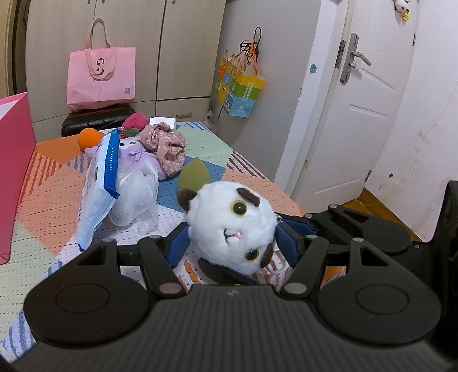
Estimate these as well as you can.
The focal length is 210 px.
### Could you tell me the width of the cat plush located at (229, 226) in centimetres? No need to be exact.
6 centimeters

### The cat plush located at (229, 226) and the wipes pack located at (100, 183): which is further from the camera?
the wipes pack

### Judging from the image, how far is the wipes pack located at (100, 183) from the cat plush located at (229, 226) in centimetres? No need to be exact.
11 centimeters

